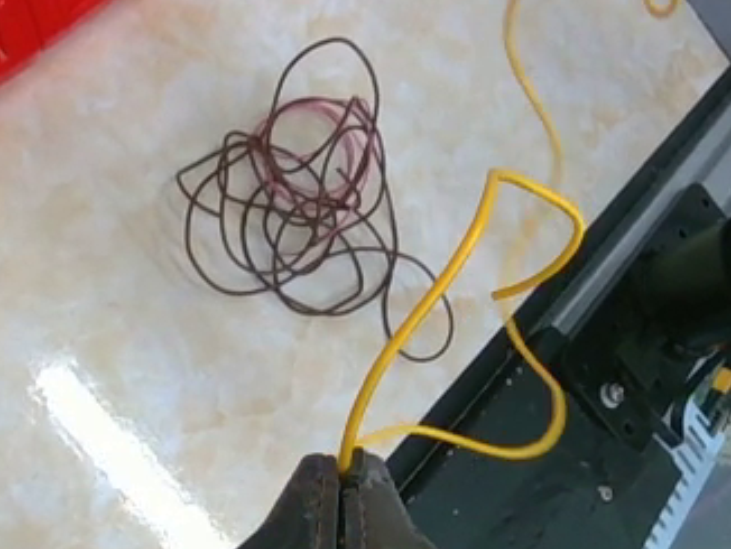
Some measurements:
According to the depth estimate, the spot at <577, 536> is 41.8 cm from the camera.
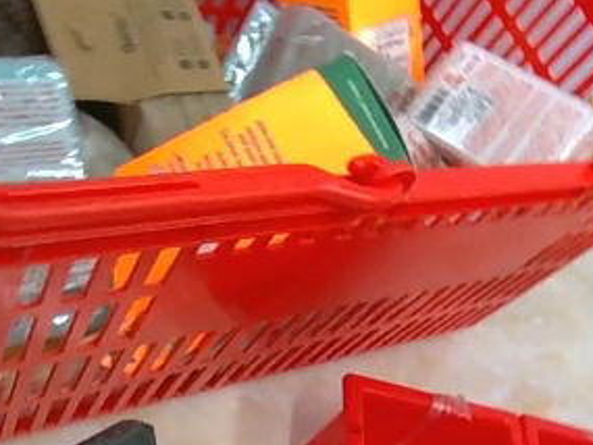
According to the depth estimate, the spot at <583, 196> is 37.5 cm from the camera.
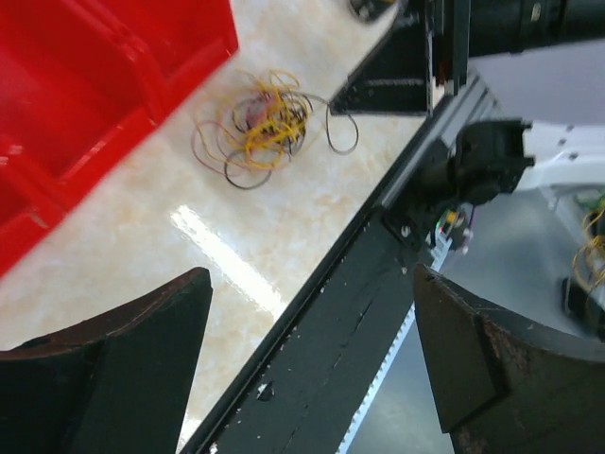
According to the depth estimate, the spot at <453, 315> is 10.3 cm from the camera.
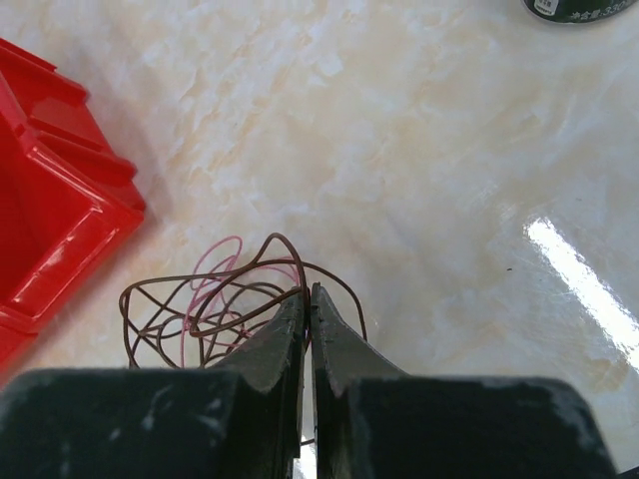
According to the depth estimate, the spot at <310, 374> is 8.8 cm from the camera.
